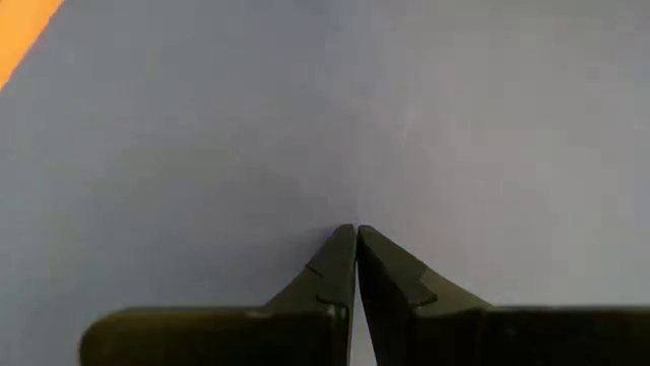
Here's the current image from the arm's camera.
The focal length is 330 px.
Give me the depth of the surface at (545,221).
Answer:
approximately 0.119 m
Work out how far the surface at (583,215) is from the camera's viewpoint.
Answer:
approximately 0.124 m
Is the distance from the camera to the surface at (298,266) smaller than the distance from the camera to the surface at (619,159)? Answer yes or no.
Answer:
yes
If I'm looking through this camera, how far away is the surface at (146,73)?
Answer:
approximately 0.086 m
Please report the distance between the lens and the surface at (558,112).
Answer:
approximately 0.121 m
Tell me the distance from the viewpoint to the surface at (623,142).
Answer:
approximately 0.129 m
